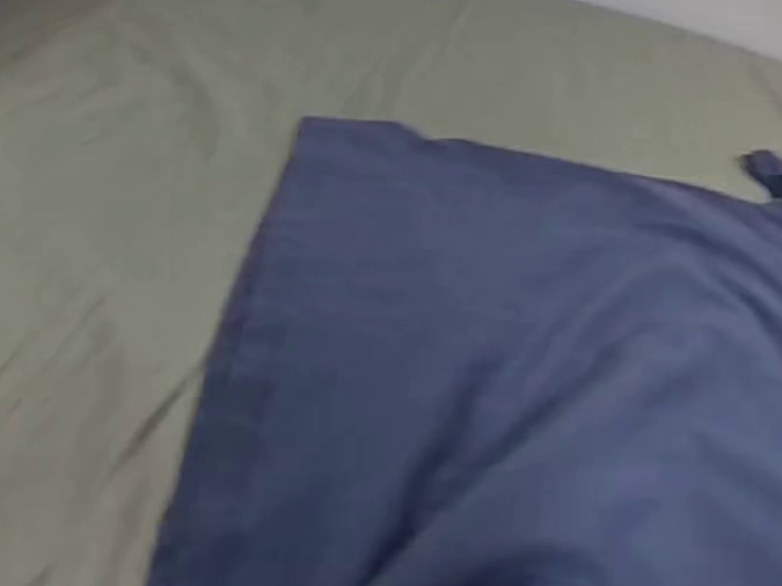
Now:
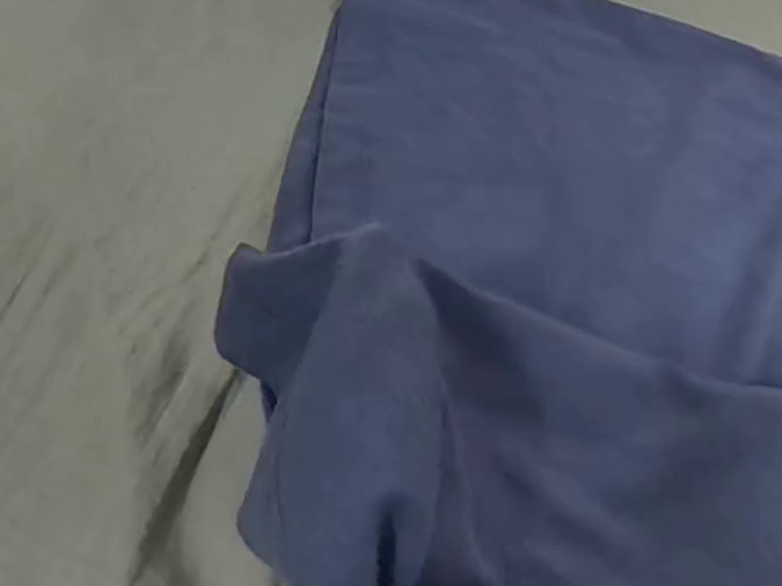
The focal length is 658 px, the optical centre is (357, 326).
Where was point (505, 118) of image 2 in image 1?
[393, 229]
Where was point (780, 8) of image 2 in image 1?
[656, 140]
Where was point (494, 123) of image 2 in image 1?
[384, 232]
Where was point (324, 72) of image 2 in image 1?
[273, 203]
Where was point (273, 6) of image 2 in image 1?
[243, 160]
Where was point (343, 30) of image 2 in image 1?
[289, 176]
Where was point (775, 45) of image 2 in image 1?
[641, 169]
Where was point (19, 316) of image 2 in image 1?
[67, 334]
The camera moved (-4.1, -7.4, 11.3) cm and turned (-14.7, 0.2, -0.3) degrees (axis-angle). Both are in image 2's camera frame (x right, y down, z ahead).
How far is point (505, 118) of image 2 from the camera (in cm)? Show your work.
Same point in image 1: (393, 229)
Lens distortion: too large to triangulate
Depth by eye ~ 26.6 cm
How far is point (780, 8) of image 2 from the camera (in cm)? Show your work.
Same point in image 1: (656, 140)
Lens distortion: too large to triangulate
Depth by eye ~ 41.3 cm
